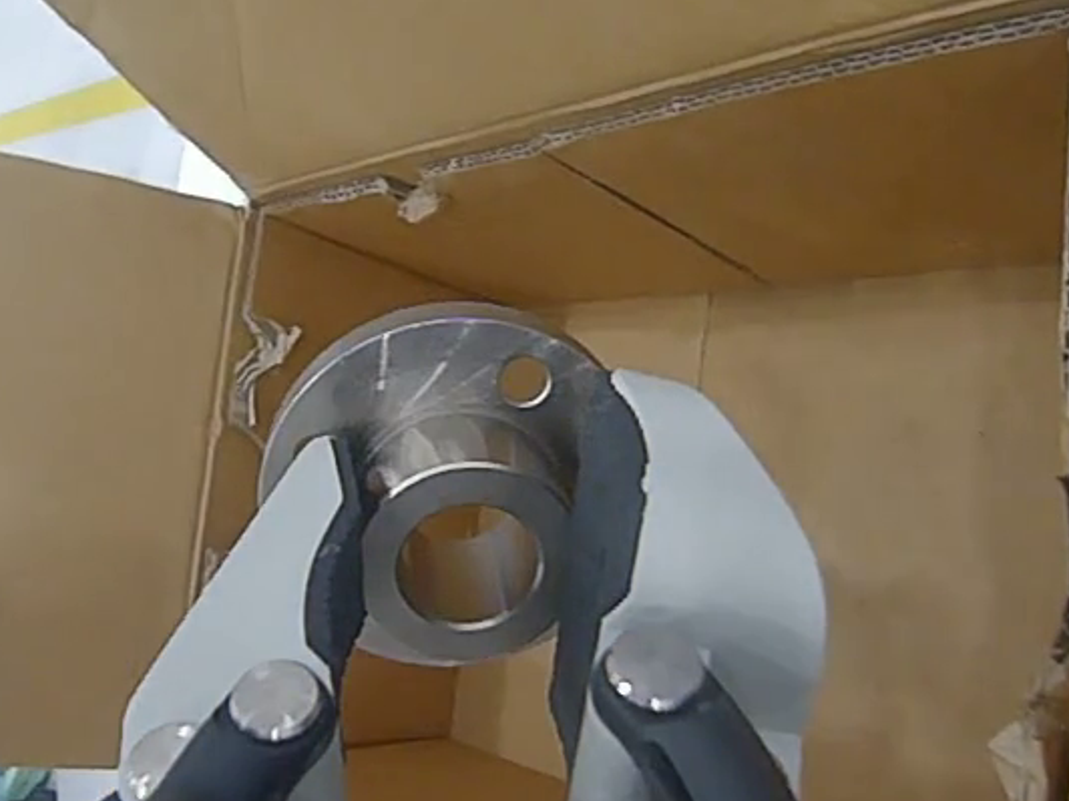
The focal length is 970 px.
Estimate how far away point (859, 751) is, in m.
0.342
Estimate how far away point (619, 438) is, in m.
0.119
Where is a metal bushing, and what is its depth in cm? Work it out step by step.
Pixel: (455, 412)
Opposite edges: (388, 657), (450, 305)
Size in the image = sqrt((450 - 388)^2 + (657 - 305)^2) = 357 px
Physical size ≈ 4.9 cm
Distance from the camera = focal length * physical size / size in the image = 970 * 4.9 / 357 = 13.3 cm
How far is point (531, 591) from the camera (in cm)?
12.7
